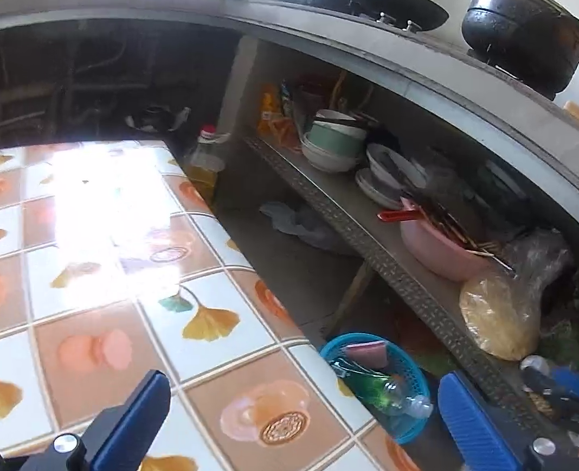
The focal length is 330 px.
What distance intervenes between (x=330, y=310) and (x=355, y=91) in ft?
2.483

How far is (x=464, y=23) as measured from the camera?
52.1 cm

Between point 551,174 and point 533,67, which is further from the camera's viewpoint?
point 533,67

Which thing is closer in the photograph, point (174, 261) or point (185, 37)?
point (174, 261)

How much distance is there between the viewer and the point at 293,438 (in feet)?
0.653

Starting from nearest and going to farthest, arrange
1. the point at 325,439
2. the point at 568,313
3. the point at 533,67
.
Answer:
the point at 325,439
the point at 533,67
the point at 568,313

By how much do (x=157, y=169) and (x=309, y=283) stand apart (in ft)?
2.238

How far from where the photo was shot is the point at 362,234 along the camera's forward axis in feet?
2.279

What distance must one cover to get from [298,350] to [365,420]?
0.082m

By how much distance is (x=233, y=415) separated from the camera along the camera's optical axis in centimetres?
20.1

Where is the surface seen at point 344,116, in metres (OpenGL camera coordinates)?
(0.150, 0.335, -0.886)

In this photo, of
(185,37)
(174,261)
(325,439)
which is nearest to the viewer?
(325,439)

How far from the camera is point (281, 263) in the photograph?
3.479 ft

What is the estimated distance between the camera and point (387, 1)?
663 millimetres

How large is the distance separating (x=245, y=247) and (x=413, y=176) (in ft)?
1.846

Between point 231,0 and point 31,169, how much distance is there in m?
0.823

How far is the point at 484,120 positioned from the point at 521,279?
0.303 meters

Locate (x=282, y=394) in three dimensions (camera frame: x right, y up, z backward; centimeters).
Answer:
(-0.6, -11.7, -22.7)

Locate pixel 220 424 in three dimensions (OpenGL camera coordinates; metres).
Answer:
(-0.047, -0.124, -0.193)

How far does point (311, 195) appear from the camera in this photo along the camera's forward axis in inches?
31.85

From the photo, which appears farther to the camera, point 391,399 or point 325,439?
point 391,399

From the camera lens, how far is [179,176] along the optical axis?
44.0 cm

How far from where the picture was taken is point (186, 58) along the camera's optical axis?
46.10 inches
